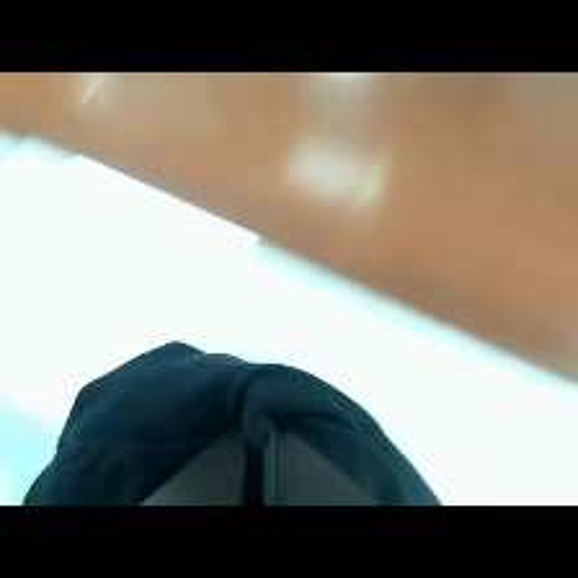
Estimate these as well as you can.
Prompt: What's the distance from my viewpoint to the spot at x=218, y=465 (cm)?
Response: 15.1cm

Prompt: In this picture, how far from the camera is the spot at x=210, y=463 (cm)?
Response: 15.3cm

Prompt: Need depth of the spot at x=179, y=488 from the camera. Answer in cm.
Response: 13.6cm

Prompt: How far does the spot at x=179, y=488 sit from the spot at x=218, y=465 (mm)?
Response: 17mm

